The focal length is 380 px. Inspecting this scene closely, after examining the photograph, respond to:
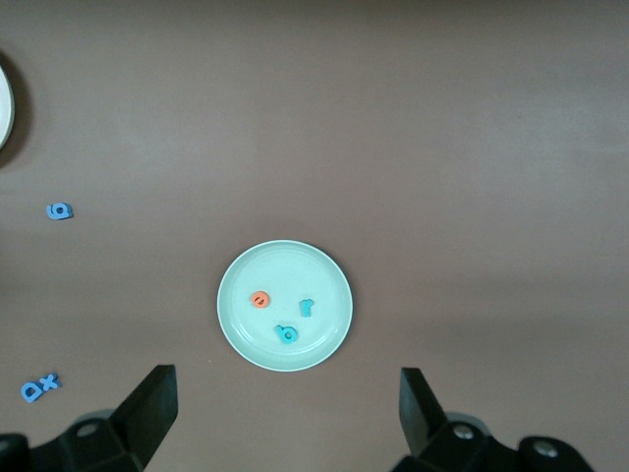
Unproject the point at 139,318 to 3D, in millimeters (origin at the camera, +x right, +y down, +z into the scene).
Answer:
(-279, 126, 593)

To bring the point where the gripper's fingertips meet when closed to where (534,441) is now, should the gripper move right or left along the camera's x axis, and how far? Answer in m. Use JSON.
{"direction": "right", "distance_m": 0.068}

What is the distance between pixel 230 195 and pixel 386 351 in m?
0.333

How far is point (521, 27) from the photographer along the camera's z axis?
519mm

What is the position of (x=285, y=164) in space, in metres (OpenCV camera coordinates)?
(-0.046, -0.106, 0.555)

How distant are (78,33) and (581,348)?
2.870ft

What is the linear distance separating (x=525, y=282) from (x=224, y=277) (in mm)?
441

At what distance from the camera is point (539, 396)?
0.573 metres

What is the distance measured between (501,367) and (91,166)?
690 millimetres

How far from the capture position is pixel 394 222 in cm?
55.7

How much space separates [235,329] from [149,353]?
0.150 meters

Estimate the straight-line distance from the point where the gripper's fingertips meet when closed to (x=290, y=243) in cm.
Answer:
38.9

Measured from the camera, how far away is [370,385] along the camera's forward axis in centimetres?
58.6

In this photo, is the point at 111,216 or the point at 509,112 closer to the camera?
the point at 509,112

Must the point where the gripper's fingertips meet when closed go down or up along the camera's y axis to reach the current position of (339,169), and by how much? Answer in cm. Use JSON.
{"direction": "up", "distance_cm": 15.8}

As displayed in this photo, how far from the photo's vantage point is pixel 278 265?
56.6cm

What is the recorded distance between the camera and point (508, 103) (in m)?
0.530

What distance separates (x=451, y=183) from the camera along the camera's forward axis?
1.793 ft

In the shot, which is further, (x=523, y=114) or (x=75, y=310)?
(x=75, y=310)

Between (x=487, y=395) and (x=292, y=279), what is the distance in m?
0.348

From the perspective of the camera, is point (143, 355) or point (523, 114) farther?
point (143, 355)

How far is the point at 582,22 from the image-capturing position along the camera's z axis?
0.515 metres

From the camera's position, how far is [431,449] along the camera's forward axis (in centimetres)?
9.8

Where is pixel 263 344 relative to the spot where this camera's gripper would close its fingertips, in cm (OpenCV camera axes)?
(-7.0, 10.4, 41.7)

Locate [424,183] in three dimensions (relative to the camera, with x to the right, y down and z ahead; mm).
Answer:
(155, -78, 549)
